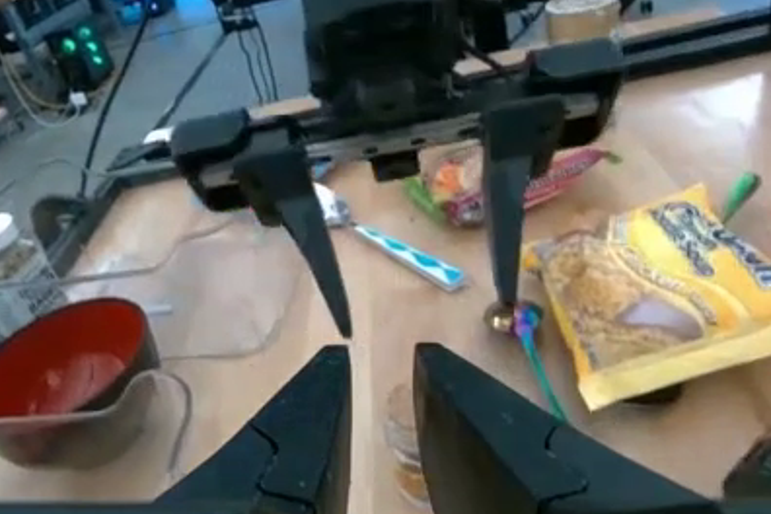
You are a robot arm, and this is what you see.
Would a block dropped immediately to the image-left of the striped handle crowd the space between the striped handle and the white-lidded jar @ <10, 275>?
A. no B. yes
B
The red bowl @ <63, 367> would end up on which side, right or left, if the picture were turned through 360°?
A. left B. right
A
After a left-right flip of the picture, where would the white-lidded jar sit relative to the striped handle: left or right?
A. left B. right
B
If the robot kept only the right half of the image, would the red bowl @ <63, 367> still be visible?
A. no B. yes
A
